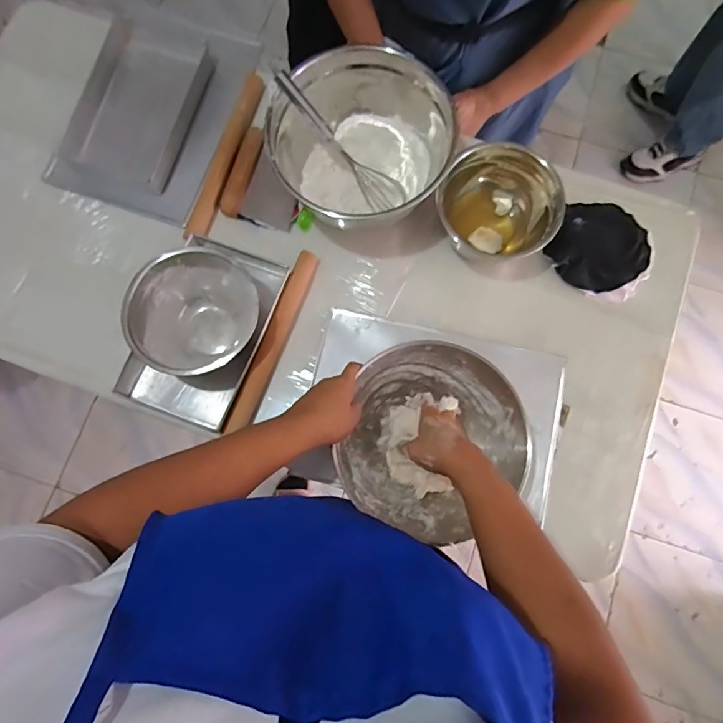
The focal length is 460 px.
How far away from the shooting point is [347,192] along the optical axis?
2.393 feet

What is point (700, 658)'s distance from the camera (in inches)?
49.61

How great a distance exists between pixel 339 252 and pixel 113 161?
16.19 inches

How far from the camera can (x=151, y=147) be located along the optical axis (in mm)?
759

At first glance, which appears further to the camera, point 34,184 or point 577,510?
point 34,184

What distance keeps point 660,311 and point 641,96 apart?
4.304ft

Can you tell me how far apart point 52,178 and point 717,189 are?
75.05 inches

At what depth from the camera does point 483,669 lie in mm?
228

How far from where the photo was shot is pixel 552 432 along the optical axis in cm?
65.7

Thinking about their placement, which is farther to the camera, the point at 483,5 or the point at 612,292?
the point at 612,292

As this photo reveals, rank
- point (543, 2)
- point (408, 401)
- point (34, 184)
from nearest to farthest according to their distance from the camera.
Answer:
point (408, 401) → point (543, 2) → point (34, 184)

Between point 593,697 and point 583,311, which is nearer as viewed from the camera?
point 593,697

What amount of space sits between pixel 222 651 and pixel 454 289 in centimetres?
62.1

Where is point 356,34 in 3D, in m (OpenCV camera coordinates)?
(-0.008, -0.513, 0.729)

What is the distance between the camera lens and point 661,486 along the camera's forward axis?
1.34 meters

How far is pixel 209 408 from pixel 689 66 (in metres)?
1.73

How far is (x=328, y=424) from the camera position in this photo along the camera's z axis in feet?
1.69

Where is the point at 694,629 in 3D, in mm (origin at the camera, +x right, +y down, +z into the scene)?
(912, 734, 1271)

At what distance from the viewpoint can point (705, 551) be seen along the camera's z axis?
133.4 cm

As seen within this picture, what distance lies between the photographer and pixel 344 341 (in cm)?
69.4

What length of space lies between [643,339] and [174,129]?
2.587 ft

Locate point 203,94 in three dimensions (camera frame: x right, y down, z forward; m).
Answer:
(-0.262, -0.443, 0.770)

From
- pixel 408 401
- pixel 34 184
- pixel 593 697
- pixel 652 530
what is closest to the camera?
pixel 593 697
